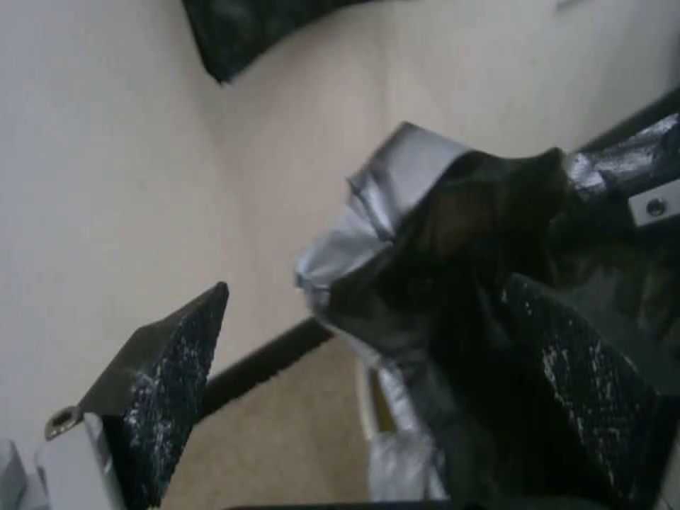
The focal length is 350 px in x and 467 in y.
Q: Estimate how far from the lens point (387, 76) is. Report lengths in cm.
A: Around 51.1 centimetres.
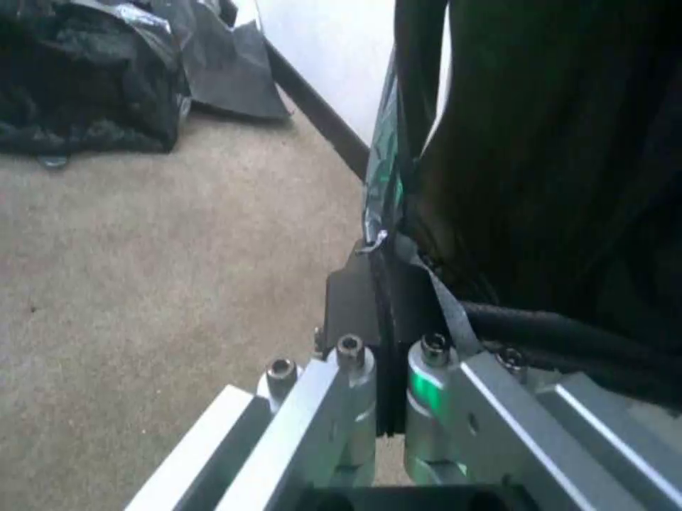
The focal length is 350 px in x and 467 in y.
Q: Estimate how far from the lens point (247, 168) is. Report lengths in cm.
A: Around 59.6 centimetres.
